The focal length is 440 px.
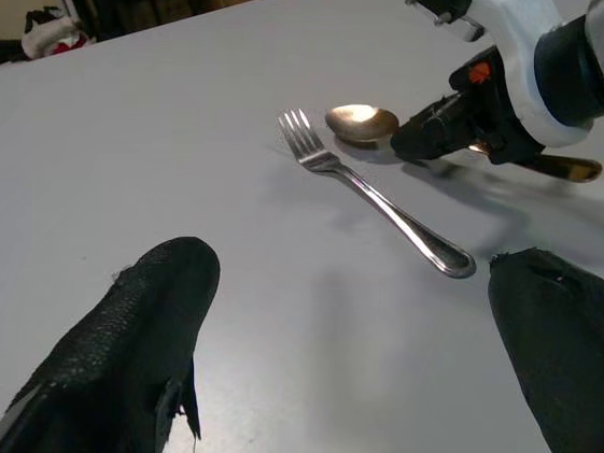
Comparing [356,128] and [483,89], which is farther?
[356,128]

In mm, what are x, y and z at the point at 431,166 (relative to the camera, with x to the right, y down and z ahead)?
(90, -42, 301)

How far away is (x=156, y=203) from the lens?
305mm

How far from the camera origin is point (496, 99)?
0.21 metres

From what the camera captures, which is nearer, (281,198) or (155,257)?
(155,257)

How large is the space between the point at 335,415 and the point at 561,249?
0.506 feet

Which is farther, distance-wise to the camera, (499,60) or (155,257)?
(499,60)

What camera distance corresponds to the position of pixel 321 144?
1.086ft

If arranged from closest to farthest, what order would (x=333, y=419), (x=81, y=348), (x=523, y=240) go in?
(x=81, y=348), (x=333, y=419), (x=523, y=240)

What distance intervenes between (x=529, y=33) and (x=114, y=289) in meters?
0.21

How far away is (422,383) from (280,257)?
10.6cm

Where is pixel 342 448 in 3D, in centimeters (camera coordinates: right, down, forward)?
(1.7, 9.0, 17.5)

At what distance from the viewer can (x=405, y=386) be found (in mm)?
190

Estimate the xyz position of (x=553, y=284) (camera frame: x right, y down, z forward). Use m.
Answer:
(0.045, 0.010, 0.076)

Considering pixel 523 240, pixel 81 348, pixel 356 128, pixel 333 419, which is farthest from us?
pixel 356 128

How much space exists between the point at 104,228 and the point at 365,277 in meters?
0.18

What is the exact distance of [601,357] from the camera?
0.209 ft

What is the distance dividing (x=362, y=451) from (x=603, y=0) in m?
0.20

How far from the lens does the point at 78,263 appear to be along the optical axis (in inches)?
10.64

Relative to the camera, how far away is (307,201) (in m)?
0.29

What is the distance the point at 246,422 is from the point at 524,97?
0.19 m

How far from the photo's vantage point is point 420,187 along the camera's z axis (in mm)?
287

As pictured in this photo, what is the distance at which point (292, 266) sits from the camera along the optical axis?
0.817 feet
